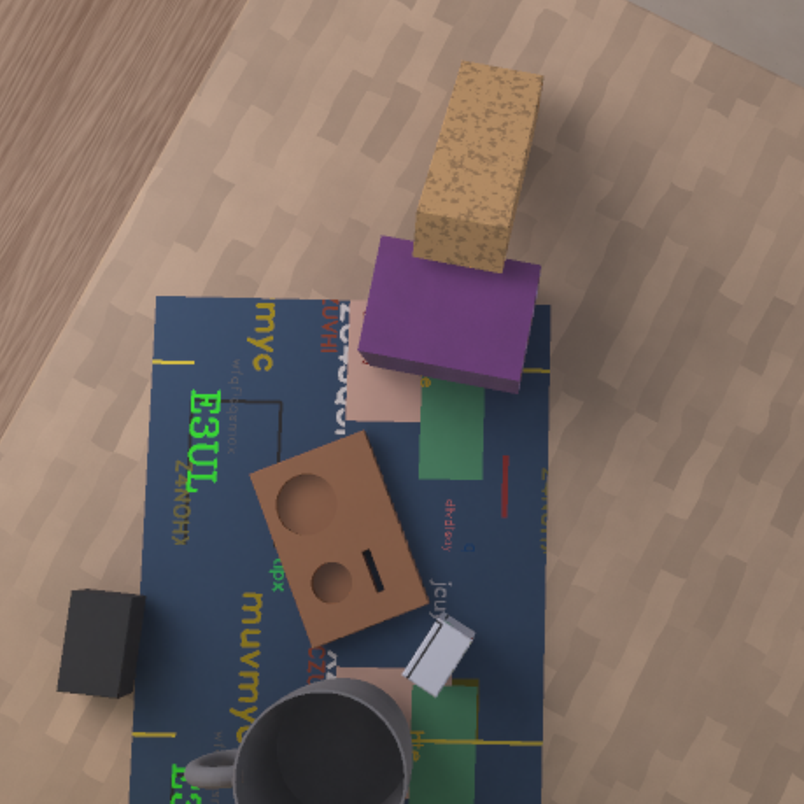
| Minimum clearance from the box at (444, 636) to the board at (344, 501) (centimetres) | 0.9 cm |
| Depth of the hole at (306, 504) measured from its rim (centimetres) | 0.6 cm |
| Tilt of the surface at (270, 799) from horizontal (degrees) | 87 deg |
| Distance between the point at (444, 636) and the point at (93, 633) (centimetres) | 18.2 cm |
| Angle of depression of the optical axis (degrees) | 83 deg |
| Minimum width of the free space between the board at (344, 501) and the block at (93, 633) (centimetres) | 7.4 cm |
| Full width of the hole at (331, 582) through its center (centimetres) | 2.2 cm |
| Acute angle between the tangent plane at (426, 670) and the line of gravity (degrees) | 90 deg |
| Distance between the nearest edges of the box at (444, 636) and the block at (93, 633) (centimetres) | 14.3 cm |
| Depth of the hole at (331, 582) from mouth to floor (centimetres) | 0.9 cm |
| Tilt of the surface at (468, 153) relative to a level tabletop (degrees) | 37 deg |
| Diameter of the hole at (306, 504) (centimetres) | 3.2 cm |
